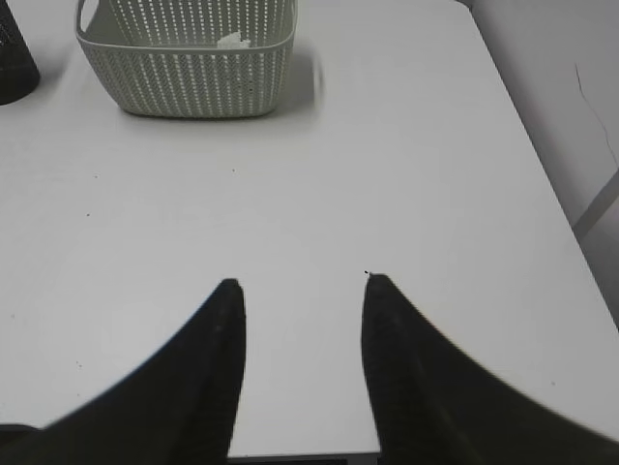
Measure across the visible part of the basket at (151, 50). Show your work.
Real size ~ 18.4 cm
Opposite edges: (88, 59), (290, 59)
Size in the image = 290 - 88 = 202 px
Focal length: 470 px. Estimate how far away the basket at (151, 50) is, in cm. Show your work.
Depth = focal length * real size / size in the image = 470 * 18.4 / 202 = 42.8 cm
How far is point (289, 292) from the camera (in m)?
0.371
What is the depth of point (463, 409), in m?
0.067
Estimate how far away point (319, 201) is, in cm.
42.9
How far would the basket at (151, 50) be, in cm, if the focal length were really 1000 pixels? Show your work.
Depth = focal length * real size / size in the image = 1000 * 18.4 / 202 = 91.1 cm
